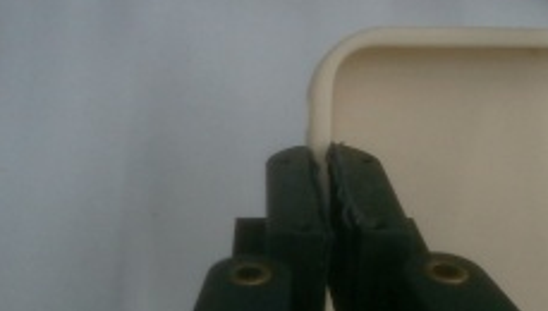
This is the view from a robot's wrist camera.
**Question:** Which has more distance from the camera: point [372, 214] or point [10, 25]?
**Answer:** point [10, 25]

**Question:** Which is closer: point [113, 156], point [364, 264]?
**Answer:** point [364, 264]

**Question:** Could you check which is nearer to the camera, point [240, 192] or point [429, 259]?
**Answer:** point [429, 259]

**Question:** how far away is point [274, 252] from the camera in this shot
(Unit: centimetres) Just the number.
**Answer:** 7.4

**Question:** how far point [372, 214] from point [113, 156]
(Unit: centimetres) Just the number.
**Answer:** 12.7

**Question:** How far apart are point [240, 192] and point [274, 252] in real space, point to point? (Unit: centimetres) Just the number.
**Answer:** 11.8

